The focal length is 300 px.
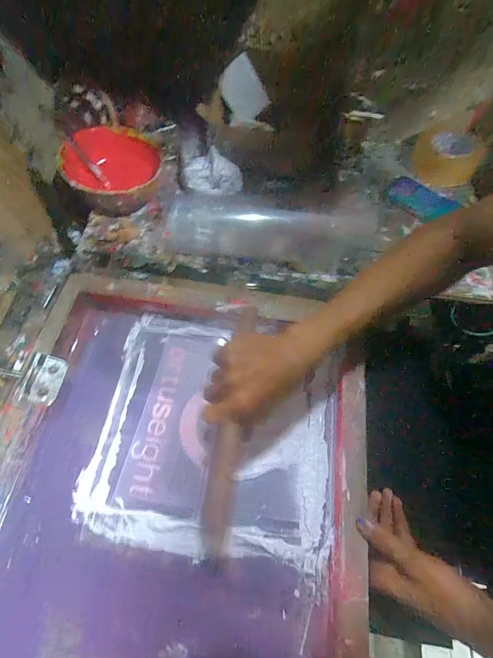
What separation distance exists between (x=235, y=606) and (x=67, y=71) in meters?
0.852

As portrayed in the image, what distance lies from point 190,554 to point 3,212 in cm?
69.5

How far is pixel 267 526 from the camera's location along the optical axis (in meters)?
0.362

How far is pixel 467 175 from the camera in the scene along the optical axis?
0.656m

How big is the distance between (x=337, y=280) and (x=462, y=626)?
443 mm

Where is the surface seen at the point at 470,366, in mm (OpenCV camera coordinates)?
(265, 45, 362)

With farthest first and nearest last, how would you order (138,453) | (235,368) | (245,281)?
(245,281)
(138,453)
(235,368)

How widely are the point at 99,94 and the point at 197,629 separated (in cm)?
83.6

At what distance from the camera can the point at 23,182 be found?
0.583 metres

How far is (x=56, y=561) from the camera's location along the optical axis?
1.123 feet

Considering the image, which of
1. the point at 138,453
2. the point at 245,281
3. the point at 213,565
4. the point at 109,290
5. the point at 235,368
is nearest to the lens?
the point at 235,368

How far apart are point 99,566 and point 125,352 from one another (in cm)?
26.8

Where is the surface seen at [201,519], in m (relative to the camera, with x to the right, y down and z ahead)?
(-0.055, 0.233, 0.364)

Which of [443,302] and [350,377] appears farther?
[350,377]

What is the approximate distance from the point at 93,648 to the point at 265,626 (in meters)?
0.185

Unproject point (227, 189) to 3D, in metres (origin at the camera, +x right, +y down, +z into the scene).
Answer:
(-0.039, -0.274, 0.602)

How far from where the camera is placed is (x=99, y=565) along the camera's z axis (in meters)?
0.343

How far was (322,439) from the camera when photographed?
0.406 meters

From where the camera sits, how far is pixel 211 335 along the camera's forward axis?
18.56 inches

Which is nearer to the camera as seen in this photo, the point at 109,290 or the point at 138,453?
the point at 138,453

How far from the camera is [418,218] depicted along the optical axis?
0.589 metres

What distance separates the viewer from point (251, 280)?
1.752 feet
